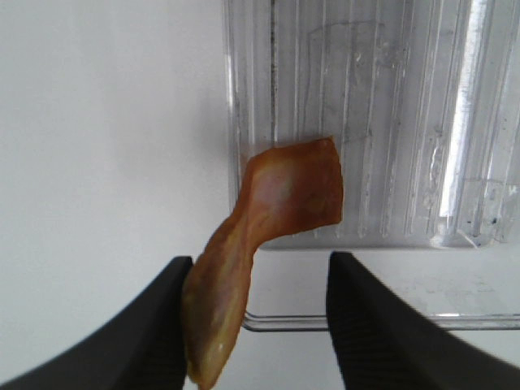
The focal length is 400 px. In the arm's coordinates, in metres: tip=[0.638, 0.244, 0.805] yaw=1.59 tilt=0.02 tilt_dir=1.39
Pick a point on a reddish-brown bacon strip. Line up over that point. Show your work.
Reddish-brown bacon strip: at (276, 198)
Spot straight below the gripper: (254, 201)
Offset right in the image ≈ 0.011 m
Offset up in the image ≈ -0.002 m
Image right, in the arm's axes = (cos(yaw), sin(yaw)) = (cos(1.59), sin(1.59)) = (-0.019, 1.000)
Image up, in the arm's axes = (-sin(yaw), cos(yaw)) = (-1.000, -0.019)
Move = offset right × image right + offset up × image up = 0.011 × (-0.019, 1.000) + (-0.002) × (-1.000, -0.019) = (0.002, 0.011) m
Goal = tip + move = (0.638, 0.244) + (0.002, 0.011) = (0.640, 0.255) m
Distance to move = √(0.002² + 0.011²) = 0.011 m
Lined up already (within 0.02 m)? 0.011 < 0.02, so yes
